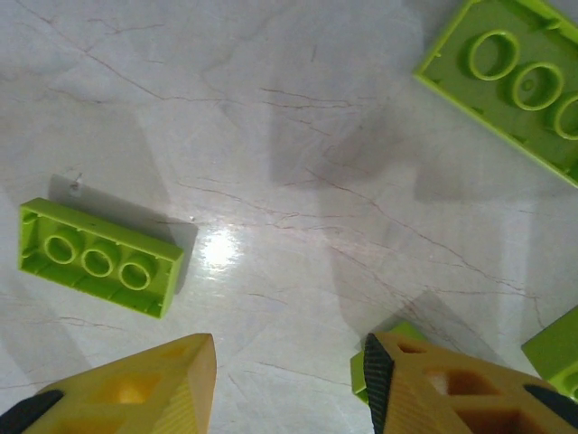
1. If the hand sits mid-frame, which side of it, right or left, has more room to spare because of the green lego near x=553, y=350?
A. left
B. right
A
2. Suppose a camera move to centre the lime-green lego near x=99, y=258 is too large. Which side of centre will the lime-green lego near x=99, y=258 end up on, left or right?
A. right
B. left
A
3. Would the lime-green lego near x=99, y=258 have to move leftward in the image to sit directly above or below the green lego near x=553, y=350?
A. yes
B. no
B
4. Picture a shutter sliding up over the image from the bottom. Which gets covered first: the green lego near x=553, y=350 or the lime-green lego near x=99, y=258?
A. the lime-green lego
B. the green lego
B
